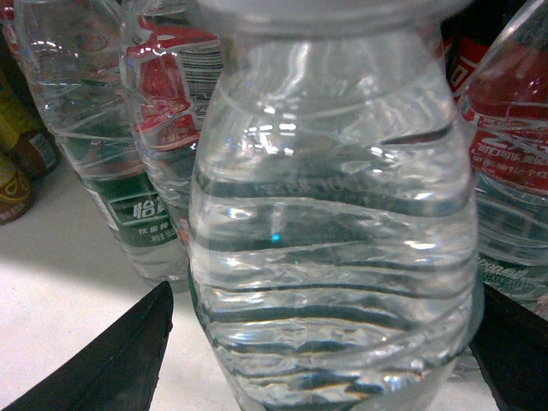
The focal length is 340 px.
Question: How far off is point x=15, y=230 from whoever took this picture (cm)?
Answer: It's roughly 32.9 cm from the lens.

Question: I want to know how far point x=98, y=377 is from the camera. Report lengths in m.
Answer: Roughly 0.065 m.

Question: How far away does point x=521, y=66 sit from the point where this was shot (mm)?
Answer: 97 mm.

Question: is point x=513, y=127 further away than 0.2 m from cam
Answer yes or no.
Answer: no

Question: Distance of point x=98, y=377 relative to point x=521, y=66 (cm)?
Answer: They're about 13.1 cm apart.

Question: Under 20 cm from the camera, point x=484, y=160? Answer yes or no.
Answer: yes

